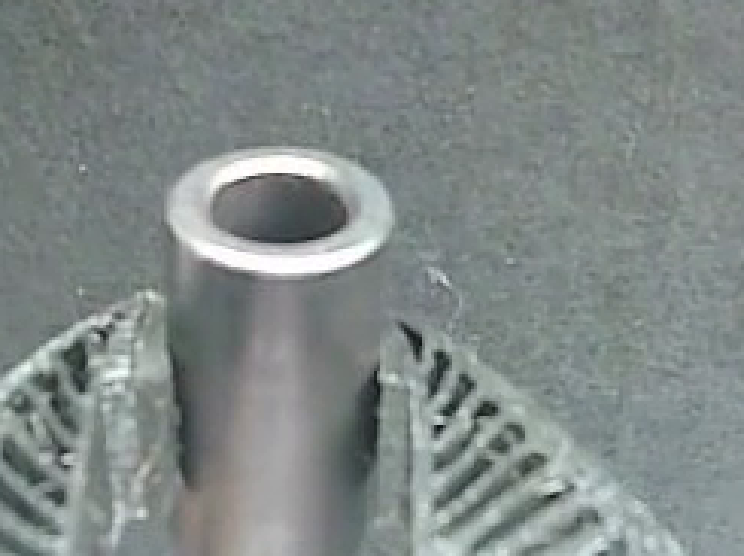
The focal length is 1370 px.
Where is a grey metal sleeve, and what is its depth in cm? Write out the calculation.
Pixel: (274, 396)
Edge pixels: (174, 370), (378, 370)
Span in pixels = 378 − 174 = 204 px
Actual span ≈ 1.8 cm
Depth = focal length × actual span / span in pixels = 1370 × 1.8 / 204 = 12.1 cm
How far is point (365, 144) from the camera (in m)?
0.24
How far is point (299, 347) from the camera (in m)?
0.12
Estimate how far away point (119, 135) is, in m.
0.24
